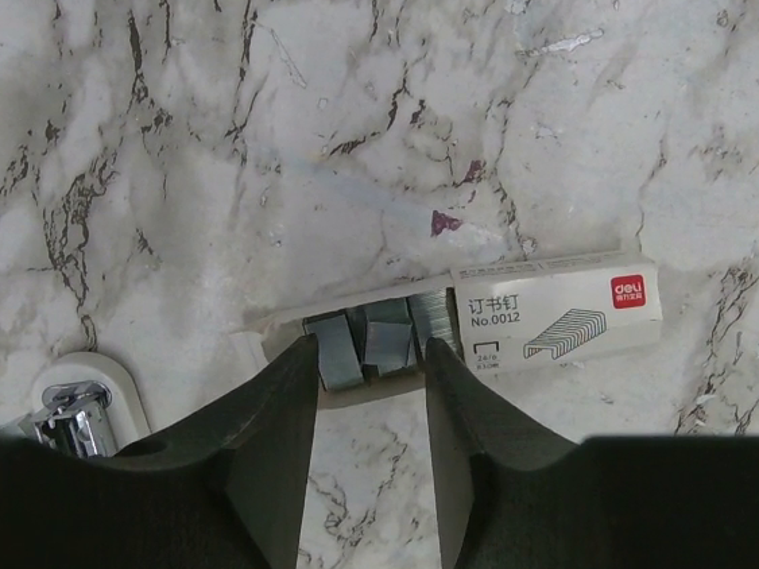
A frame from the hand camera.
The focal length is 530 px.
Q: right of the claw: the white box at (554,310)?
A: Yes.
